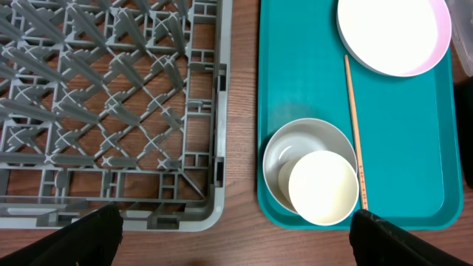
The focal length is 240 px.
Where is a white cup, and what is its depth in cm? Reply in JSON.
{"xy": [318, 180], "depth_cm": 25.0}
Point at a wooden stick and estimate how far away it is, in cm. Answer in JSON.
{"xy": [347, 61], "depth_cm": 36.4}
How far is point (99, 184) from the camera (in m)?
0.309
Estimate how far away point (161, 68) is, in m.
0.324
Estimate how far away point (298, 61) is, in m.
0.360
